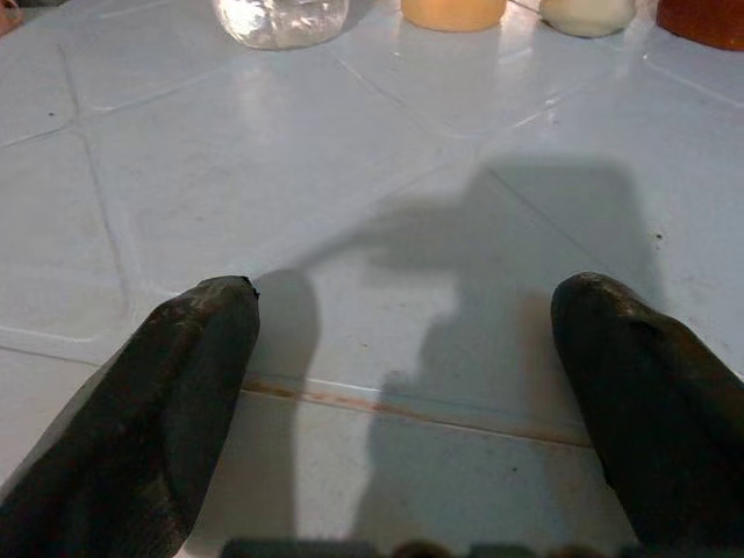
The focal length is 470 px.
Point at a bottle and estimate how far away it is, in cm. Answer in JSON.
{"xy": [264, 23], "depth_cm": 20.6}
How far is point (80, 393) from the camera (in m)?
0.07
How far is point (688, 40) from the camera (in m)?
0.22
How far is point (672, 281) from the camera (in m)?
0.12
